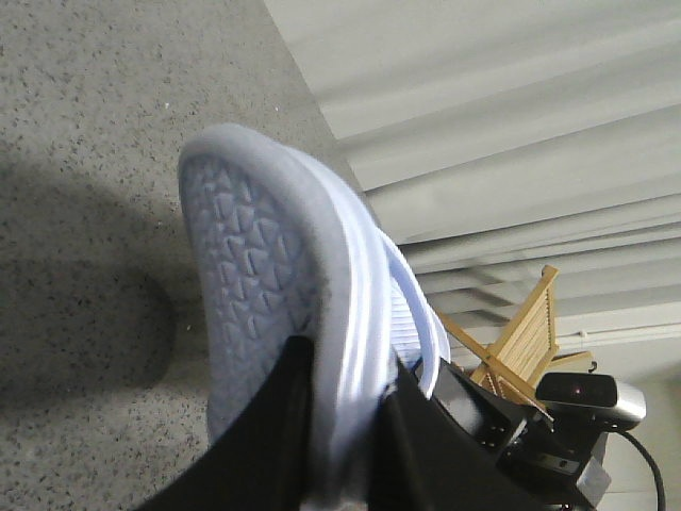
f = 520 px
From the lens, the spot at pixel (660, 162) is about 77.6 cm away.
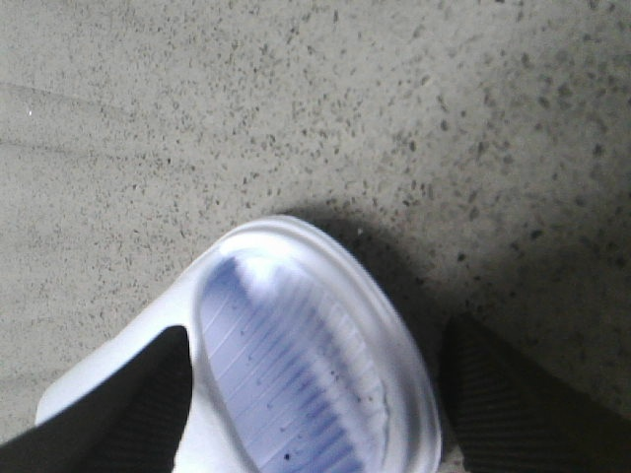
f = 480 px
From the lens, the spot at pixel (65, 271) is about 28.8 cm away.
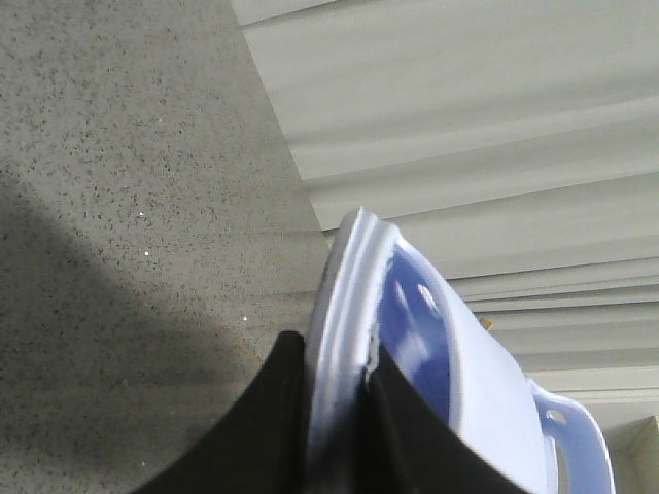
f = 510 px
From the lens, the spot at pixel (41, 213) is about 26.6 cm away.
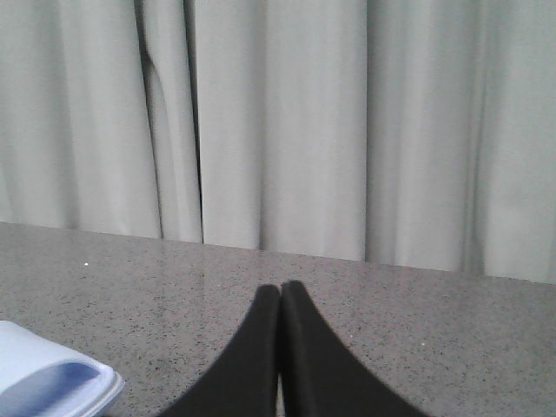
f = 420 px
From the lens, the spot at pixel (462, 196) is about 60.9 cm away.
